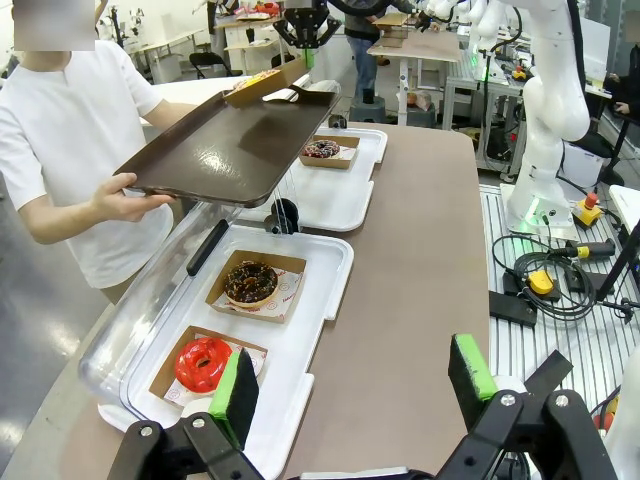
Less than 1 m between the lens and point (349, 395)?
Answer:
yes
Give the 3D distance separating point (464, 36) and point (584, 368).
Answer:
3.083 m
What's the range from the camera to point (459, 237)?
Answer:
0.739 m
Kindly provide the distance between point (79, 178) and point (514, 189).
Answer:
1.090 m
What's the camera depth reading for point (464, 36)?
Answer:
2.657 m
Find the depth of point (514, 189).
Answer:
0.935 m
